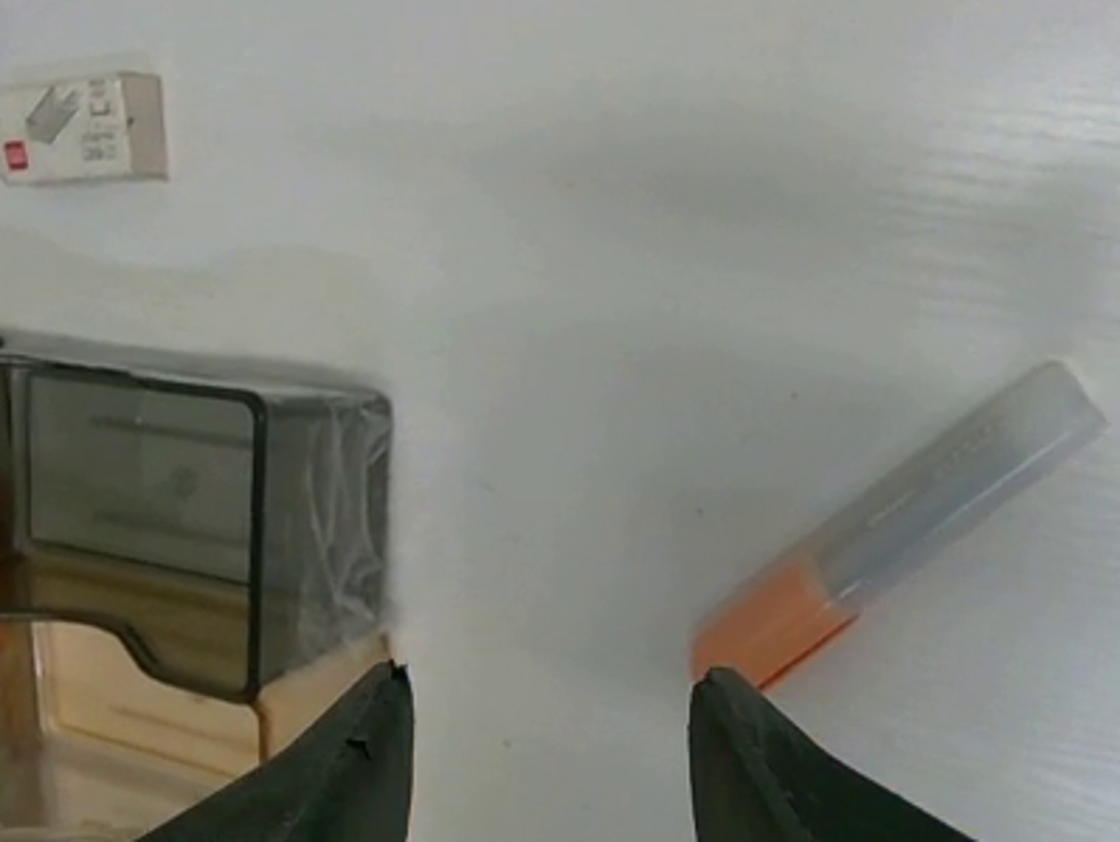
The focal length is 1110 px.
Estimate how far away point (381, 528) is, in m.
0.330
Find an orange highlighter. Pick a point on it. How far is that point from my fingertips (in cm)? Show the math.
Where the fingertips would meet: at (551, 687), depth: about 14.9 cm
Orange highlighter: at (890, 528), depth: about 27.1 cm
Ahead = object depth - fingertip depth = 27.1 - 14.9 = 12.2 cm
Right of the fingertips: about 8.1 cm
Down from the fingertips: about -2.1 cm
Total distance = sqrt(ahead^2 + right^2 + down^2) = sqrt(12.2^2 + 8.1^2 + (-2.1)^2) = 14.8 cm
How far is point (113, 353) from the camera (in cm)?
36.3
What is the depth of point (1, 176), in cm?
36.6
